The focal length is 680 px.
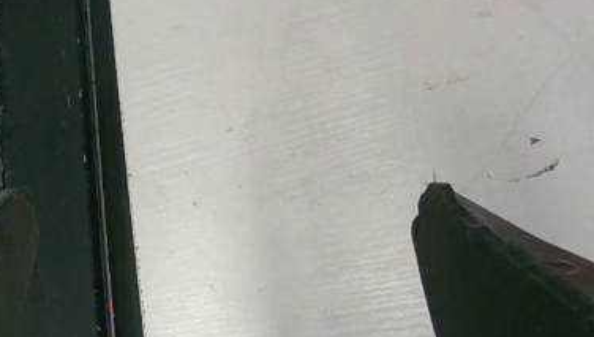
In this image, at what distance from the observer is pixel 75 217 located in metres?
0.42

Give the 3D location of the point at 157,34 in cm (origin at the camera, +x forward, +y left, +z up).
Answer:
(43.6, 9.2, 8.8)

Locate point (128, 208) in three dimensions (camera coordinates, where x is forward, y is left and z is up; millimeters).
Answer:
(412, 104, -24)

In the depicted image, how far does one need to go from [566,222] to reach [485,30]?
0.11 meters

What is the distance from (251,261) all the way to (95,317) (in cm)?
10.0

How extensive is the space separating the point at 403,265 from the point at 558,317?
11.23 inches

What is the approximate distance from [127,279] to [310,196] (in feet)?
0.39

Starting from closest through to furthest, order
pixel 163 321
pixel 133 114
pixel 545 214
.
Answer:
pixel 545 214
pixel 163 321
pixel 133 114

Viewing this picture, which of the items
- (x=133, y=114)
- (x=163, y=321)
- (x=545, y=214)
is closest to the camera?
(x=545, y=214)

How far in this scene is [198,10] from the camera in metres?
0.43

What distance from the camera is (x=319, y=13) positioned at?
1.362 feet

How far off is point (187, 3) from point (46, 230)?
17.1 centimetres

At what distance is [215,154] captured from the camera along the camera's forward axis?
409 millimetres

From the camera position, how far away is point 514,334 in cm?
10.3

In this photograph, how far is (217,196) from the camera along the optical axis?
40.2cm

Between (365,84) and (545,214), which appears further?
(365,84)

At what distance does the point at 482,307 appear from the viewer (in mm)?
116

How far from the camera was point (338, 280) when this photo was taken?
0.38m

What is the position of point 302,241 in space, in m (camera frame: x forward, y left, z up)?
(0.386, -0.002, -0.040)

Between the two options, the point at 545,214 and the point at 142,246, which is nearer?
the point at 545,214

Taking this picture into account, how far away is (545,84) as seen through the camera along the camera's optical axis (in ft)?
1.24

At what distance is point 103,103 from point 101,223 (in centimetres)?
7.8
